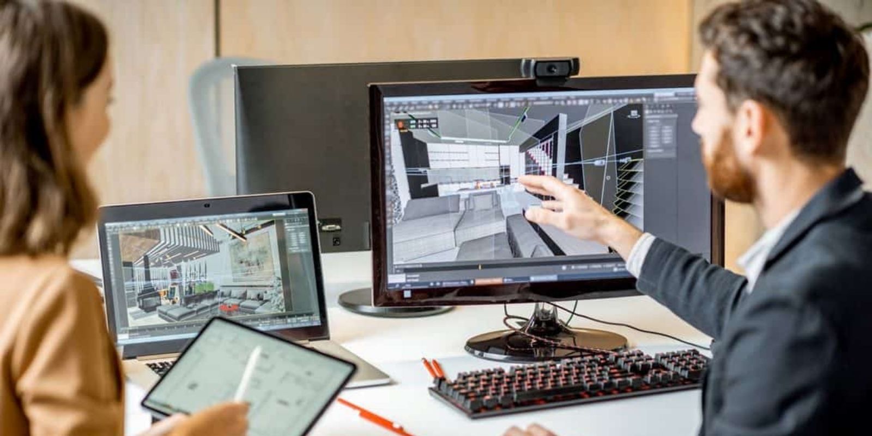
quick q: the spot at pixel (x=361, y=311) under 4 metres from the cam?
yes
Say how far the laptop at (x=213, y=276) is from the second monitor stand at (x=543, y=339).
Just about 0.55 metres.
Less than 5.1 metres from the camera: is that where the desktop monitor at (x=486, y=200) is?
yes
How far is the mechanical keyboard at (x=570, y=381) away from the desktop monitor at (x=486, y=200)?
Straight line: 0.35 metres.
Could you estimate how far the mechanical keyboard at (x=570, y=381) is from the camera?
I'd say 2.32 metres.
Tell me the distance from the camera to the laptop.
Approximately 2.48 metres.
